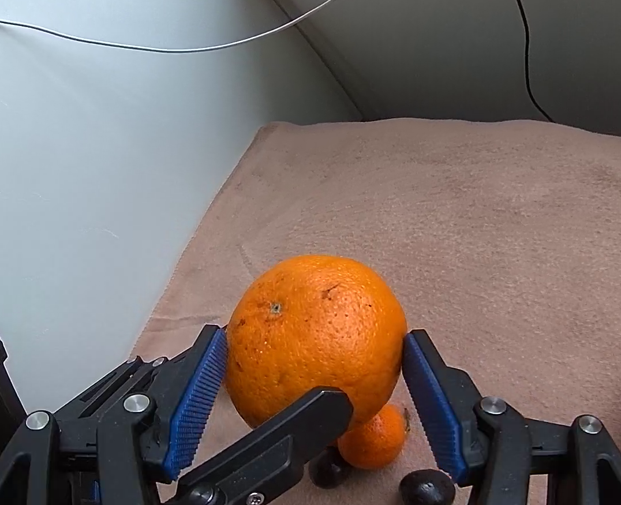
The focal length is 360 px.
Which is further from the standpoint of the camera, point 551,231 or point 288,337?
point 551,231

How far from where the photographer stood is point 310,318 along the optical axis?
0.107 m

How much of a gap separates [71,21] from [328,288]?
0.313 meters

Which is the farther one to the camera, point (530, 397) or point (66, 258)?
point (66, 258)

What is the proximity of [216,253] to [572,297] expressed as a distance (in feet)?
0.928

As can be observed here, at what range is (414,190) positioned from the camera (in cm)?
22.8

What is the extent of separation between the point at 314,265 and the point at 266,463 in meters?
0.069

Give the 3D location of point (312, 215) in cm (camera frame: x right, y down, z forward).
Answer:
(0.2, -2.8, 27.3)

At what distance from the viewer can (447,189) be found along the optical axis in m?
0.213

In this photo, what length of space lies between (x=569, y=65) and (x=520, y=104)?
85mm

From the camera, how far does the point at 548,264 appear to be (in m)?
0.155

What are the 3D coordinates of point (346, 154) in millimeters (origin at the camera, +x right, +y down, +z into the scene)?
(30, -80, 283)

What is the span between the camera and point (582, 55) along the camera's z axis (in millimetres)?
214

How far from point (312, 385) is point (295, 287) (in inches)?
1.30

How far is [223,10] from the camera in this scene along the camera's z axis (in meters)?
0.312

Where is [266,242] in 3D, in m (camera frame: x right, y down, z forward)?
(-0.036, -0.008, 0.290)

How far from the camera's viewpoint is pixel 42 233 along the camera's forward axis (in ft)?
0.770

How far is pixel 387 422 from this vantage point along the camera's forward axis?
0.149m

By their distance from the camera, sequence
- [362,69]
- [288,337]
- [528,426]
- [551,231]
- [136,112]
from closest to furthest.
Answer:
[528,426], [288,337], [551,231], [136,112], [362,69]

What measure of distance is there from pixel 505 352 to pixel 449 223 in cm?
8.5

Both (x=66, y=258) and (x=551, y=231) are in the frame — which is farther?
(x=66, y=258)

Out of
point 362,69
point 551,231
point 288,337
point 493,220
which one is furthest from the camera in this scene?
point 362,69

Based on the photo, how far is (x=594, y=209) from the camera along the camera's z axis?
5.83 inches
